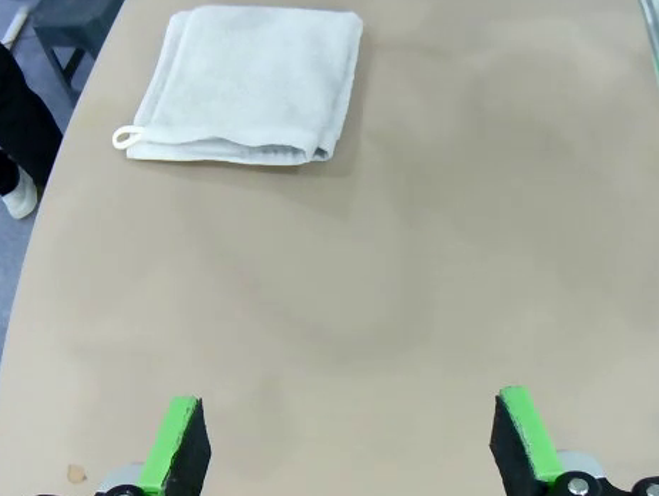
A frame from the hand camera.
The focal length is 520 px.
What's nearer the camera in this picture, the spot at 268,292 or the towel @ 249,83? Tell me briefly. It's the spot at 268,292.
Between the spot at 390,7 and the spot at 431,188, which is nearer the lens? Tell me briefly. The nearer one is the spot at 431,188.
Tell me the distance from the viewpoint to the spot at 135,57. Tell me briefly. Roughly 49.4 cm from the viewpoint.
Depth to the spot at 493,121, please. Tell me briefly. The spot at 493,121 sits about 44.2 cm away.
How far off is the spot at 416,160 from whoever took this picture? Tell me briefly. Roughly 43.3 cm from the viewpoint.
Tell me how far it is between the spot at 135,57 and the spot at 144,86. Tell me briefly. Approximately 4.4 cm.
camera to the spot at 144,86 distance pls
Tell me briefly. 48.1 cm from the camera.
